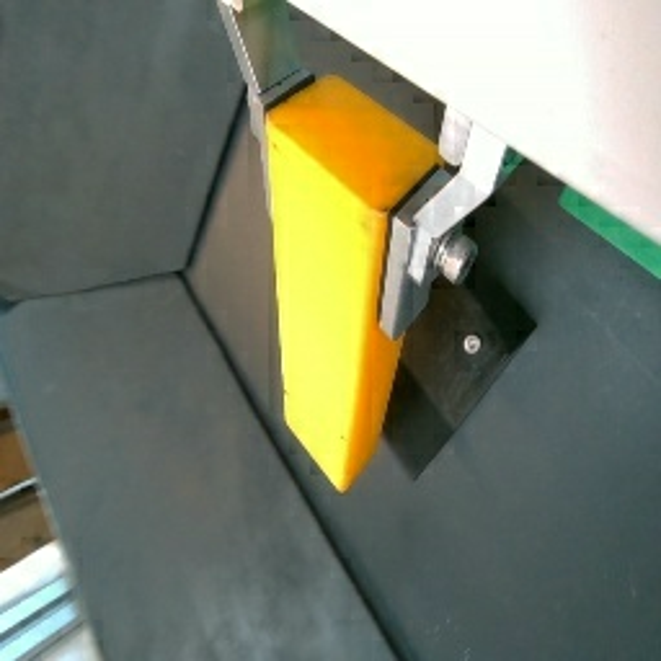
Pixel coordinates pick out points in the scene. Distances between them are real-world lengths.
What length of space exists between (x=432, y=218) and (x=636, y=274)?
0.183 meters

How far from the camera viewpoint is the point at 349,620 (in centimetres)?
34.2

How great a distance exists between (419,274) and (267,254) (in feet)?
0.931

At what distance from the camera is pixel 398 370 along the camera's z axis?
299 mm

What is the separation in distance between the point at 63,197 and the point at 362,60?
330 millimetres

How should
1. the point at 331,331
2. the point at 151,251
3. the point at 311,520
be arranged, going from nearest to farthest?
the point at 331,331, the point at 311,520, the point at 151,251

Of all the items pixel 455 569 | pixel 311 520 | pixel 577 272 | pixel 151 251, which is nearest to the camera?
pixel 577 272

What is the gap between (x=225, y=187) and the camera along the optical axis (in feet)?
1.337

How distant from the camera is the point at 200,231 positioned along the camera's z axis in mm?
440

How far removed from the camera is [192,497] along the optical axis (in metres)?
0.386

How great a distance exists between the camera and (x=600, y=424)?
0.773 ft

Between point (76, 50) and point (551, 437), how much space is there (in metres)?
0.448

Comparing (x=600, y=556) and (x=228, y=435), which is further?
(x=228, y=435)

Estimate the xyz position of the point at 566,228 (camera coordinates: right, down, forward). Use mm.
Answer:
(143, -45, 235)

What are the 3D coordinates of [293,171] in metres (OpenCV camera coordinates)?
(-0.010, -0.039, 0.130)

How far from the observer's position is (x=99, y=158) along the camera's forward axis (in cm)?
40.1

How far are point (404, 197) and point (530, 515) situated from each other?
0.225 meters

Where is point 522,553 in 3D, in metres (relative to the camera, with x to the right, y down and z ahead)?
(0.135, 0.114, 0.271)

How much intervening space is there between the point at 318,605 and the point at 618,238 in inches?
11.89

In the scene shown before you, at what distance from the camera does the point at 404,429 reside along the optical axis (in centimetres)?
28.4

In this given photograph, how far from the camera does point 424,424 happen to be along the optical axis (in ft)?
0.935

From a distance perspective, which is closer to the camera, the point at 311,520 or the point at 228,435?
the point at 311,520

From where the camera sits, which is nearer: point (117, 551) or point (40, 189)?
point (117, 551)
